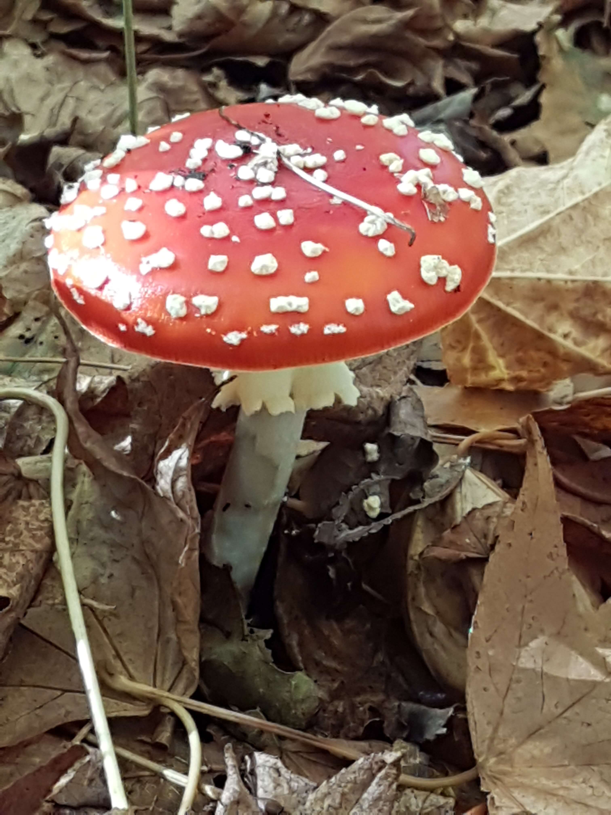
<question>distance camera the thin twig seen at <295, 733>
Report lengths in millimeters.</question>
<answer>294 mm.</answer>
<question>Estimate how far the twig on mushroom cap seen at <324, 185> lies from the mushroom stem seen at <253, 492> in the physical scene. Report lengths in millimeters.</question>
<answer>98 mm.</answer>
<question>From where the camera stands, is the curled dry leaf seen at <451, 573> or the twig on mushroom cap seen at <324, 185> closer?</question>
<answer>The twig on mushroom cap.</answer>
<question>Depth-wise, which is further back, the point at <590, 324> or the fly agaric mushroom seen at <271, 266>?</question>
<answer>The point at <590, 324>.</answer>
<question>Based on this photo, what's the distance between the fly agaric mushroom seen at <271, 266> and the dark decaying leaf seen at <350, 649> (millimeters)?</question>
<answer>123 mm.</answer>
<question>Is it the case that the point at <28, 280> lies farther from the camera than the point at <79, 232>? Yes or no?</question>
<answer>Yes.</answer>
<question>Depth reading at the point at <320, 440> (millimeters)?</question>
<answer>363 mm.</answer>
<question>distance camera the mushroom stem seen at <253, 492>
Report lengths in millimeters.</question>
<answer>331 mm.</answer>
